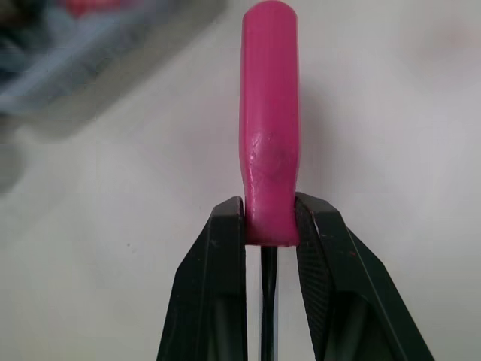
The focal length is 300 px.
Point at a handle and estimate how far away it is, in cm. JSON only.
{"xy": [269, 93], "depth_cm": 9.1}
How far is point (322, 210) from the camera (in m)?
0.081
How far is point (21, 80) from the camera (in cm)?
11.5
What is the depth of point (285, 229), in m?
0.086
